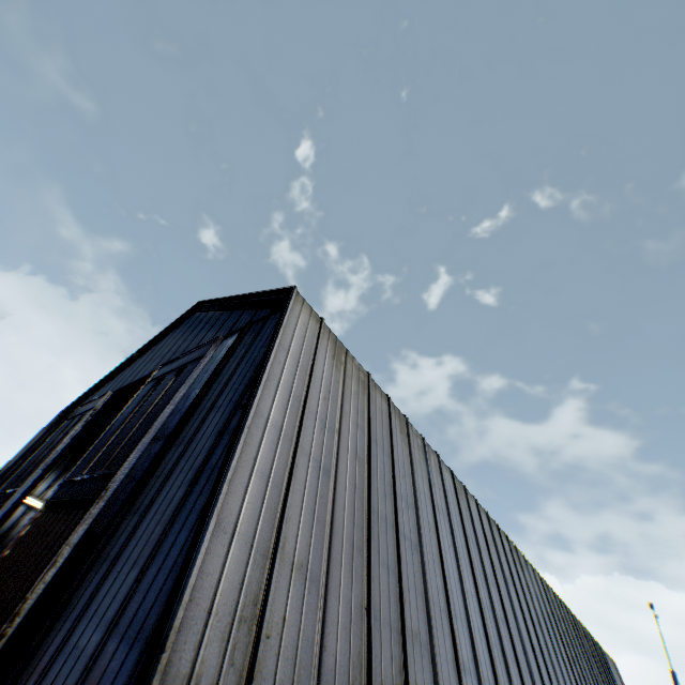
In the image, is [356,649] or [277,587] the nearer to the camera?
[277,587]

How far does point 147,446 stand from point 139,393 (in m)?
5.47

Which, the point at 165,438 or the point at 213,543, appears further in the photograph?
the point at 165,438

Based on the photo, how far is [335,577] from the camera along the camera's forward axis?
267 inches

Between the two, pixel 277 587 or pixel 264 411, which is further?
pixel 264 411

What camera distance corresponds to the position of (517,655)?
12672 mm

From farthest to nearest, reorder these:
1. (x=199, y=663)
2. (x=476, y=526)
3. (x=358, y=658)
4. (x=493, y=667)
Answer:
(x=476, y=526) > (x=493, y=667) > (x=358, y=658) > (x=199, y=663)

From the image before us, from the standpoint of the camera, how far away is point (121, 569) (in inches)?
244

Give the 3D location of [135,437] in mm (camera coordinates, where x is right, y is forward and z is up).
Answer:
(-6373, 10539, -2915)

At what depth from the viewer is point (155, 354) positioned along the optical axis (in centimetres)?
1945

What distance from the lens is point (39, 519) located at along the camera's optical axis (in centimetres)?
1056

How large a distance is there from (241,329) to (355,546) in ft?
26.1

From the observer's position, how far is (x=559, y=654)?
1792cm

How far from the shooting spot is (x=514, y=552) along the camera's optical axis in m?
19.5

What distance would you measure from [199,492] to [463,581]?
9990mm

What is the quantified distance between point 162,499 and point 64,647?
7.98ft

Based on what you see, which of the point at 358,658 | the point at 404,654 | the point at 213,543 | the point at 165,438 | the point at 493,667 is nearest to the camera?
the point at 213,543

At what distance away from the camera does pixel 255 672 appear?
4.57 m

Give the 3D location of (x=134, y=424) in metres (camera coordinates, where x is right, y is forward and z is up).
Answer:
(-7.05, 11.59, -2.77)

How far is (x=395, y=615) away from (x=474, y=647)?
15.0ft

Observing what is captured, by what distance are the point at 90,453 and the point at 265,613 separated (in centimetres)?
1079

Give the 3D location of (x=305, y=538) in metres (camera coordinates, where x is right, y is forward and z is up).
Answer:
(-0.71, 6.56, -3.76)

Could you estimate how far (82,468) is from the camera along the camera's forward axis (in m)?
11.6
